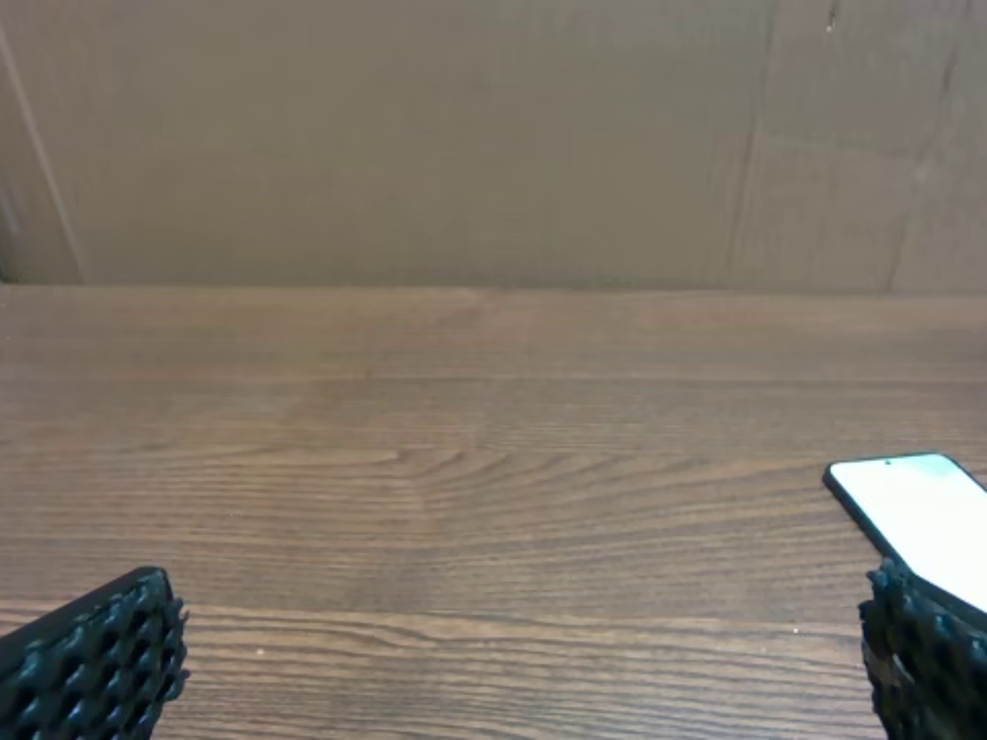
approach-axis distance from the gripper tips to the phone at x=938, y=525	195 millimetres
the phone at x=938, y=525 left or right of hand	right
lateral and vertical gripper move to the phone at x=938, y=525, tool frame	right 217 millimetres, down 144 millimetres
